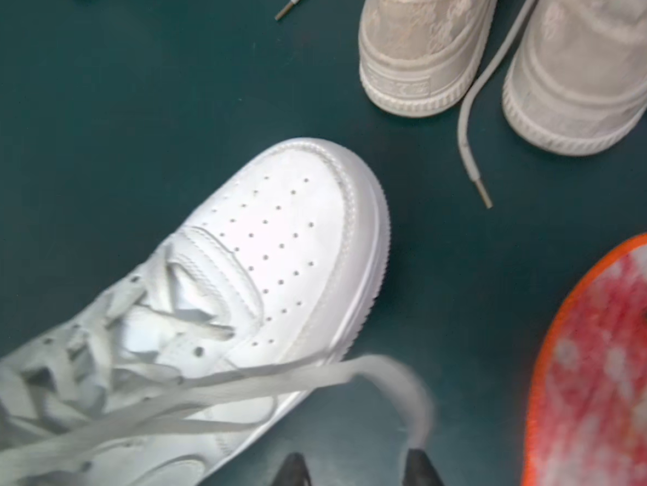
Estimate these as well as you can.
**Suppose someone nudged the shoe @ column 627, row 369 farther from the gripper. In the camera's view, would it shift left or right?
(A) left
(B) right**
(B) right

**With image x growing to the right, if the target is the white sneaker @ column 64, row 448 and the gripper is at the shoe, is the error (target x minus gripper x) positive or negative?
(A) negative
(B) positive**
(A) negative

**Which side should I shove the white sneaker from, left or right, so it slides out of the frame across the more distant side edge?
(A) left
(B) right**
(A) left

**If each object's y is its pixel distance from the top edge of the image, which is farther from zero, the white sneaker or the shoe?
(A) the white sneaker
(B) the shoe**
(A) the white sneaker

